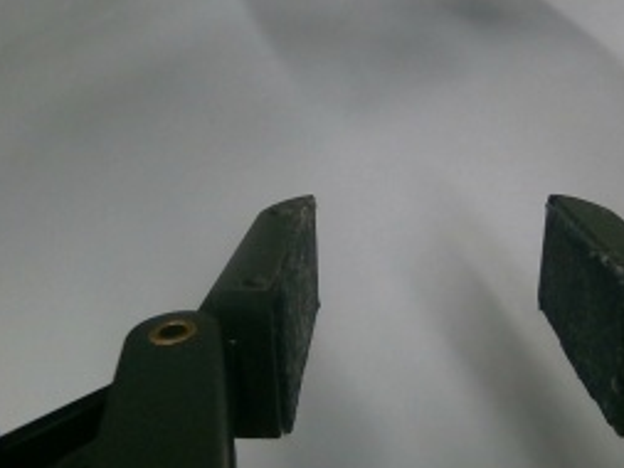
Operator: Does the point at [435, 424] lie beyond 12in of the camera?
Robot: no
Operator: In the actual world, the point at [588, 153] is how far from the point at [435, 424]? Answer in inches. Number only.
Robot: 3.5
Operator: Report the depth value at the point at [588, 153]. Answer in inches. Number only.
Robot: 5.8
Operator: I want to know how far the point at [28, 274] is from the camera. Answer in inches. Number only.
Robot: 8.0
Operator: Work out whether the point at [568, 60] or the point at [191, 107] is the more distant one.
Robot: point at [191, 107]
Operator: What's the distance to the point at [492, 259] from the camera position? Answer in inches. Number only.
Robot: 5.7
Operator: What's the as-the-crow-flies distance from the point at [233, 296] to the point at [492, 259]? Answer in inches. Number only.
Robot: 3.7
